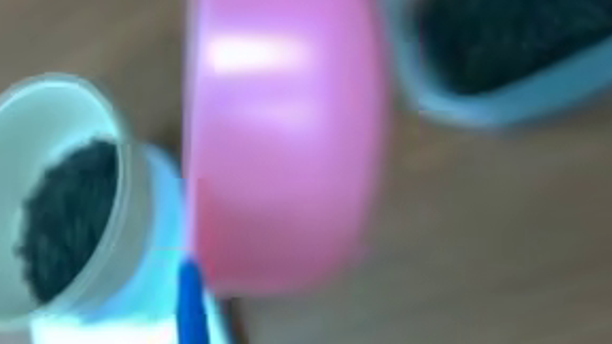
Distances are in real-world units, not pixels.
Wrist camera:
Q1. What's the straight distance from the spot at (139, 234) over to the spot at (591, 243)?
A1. Just about 259 millimeters.

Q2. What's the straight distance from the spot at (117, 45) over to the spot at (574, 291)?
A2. Just about 391 millimeters.

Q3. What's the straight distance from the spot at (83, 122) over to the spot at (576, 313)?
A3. Just about 331 millimeters.

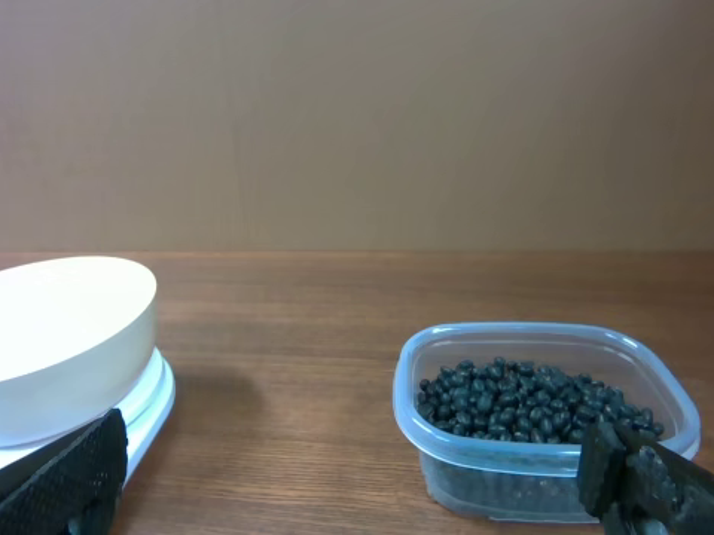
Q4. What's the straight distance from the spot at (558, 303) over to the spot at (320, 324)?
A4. Just about 246 millimeters.

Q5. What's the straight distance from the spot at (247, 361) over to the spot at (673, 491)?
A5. Just about 391 millimeters.

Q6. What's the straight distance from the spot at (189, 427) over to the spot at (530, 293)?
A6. Just about 361 millimeters.

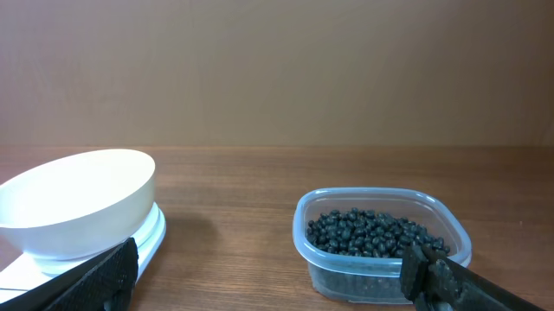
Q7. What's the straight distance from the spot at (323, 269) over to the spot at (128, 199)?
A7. Just about 207 millimeters.

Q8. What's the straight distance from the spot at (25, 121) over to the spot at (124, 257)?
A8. Just about 819 millimeters.

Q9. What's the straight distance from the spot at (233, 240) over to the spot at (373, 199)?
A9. Just about 185 millimeters.

